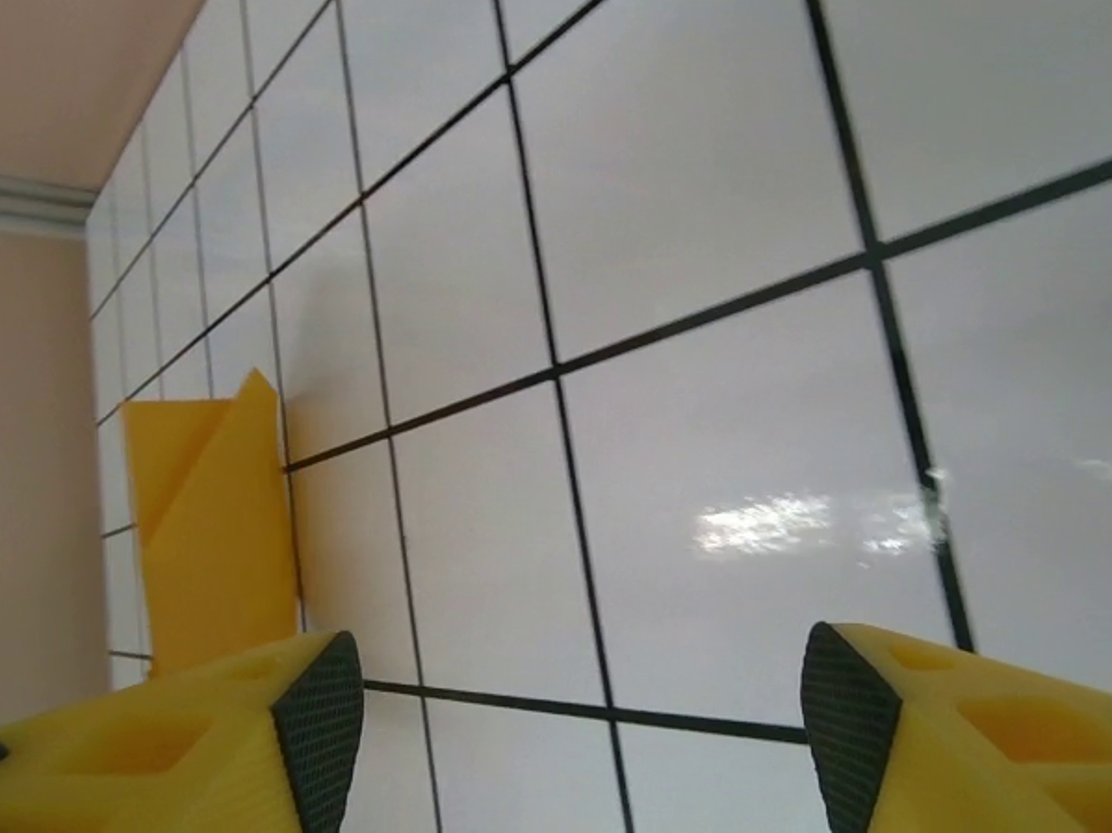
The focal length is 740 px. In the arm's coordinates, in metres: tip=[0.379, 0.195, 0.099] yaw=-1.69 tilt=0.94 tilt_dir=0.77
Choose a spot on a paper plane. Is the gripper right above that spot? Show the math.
Paper plane: pixel (205, 527)
Spot straight below the gripper: (883, 576)
Error right in the picture ≈ -0.268 m
Error up in the picture ≈ -0.003 m
Picture right, in the arm's axes = (cos(yaw), sin(yaw)) = (cos(-1.69), sin(-1.69)) = (-0.119, -0.993)
Picture up, in the arm's axes = (-sin(yaw), cos(yaw)) = (0.993, -0.119)
Move = error right * picture right + error up * picture up = -0.268 * (-0.119, -0.993) + (-0.003) * (0.993, -0.119) = (0.029, 0.266) m
Target = tip + move = (0.379, 0.195) + (0.029, 0.266) = (0.408, 0.461) m
Distance to move = sqrt(0.029^2 + 0.266^2) = 0.268 m
Lined up (within 0.02 m)? 0.268 >= 0.02, so no
